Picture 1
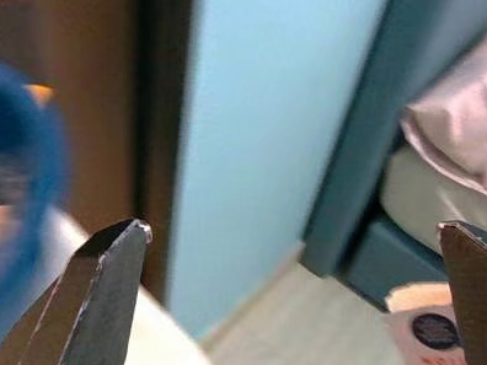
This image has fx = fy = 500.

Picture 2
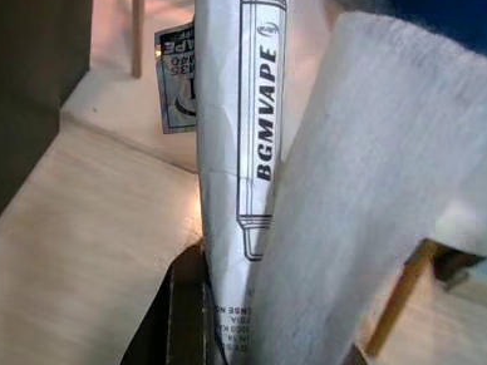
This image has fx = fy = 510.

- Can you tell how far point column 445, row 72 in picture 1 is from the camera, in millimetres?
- around 937 mm
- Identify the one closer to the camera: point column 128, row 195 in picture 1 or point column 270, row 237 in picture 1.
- point column 128, row 195 in picture 1
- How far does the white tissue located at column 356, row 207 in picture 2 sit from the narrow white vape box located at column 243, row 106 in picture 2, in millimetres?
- around 22 mm
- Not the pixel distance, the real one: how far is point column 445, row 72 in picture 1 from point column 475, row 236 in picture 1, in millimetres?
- around 934 mm
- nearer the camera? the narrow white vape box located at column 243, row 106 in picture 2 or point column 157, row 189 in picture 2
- the narrow white vape box located at column 243, row 106 in picture 2
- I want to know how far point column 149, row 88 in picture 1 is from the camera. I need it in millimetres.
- around 504 mm
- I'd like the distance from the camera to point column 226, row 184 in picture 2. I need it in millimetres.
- around 77 mm
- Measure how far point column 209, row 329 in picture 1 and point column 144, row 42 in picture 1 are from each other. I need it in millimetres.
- around 616 mm
